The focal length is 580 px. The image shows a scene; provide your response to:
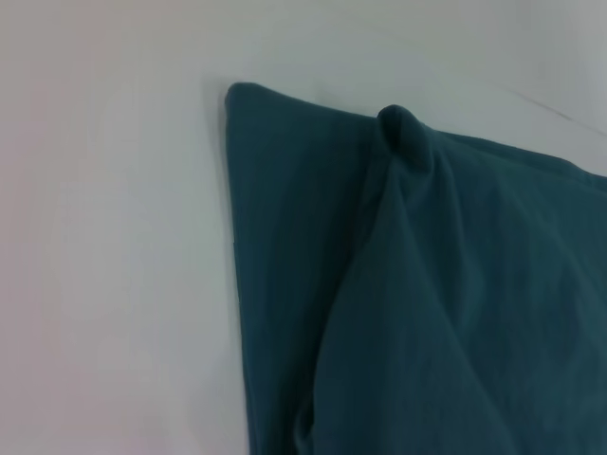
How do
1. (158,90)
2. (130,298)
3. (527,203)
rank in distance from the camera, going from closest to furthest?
(130,298), (158,90), (527,203)

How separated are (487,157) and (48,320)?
0.27 meters

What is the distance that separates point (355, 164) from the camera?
31.5 centimetres

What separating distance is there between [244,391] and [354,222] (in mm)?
105

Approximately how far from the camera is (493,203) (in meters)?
0.34

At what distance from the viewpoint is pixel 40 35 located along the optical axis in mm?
256

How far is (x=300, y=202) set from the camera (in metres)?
0.29

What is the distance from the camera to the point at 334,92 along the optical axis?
333 millimetres

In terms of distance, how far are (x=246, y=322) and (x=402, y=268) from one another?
3.18 inches

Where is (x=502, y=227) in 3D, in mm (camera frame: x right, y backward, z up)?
(120, -339, 2)

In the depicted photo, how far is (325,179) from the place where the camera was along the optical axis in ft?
0.98

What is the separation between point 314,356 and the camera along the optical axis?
25.7 cm

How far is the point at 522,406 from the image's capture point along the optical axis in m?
0.30

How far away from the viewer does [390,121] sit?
31.9 centimetres

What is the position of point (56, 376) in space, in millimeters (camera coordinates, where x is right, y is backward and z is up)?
(-85, -207, -52)

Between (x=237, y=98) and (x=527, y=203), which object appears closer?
(x=237, y=98)

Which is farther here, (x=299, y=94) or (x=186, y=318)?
(x=299, y=94)

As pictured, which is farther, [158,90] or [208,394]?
[158,90]

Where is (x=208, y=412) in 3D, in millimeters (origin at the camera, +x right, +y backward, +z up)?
(-35, -228, -71)

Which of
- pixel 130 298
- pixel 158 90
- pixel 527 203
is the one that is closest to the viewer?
pixel 130 298

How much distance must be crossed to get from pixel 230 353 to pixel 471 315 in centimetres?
13.5

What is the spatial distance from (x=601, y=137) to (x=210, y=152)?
34.2 cm

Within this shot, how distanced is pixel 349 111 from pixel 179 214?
12.9 centimetres
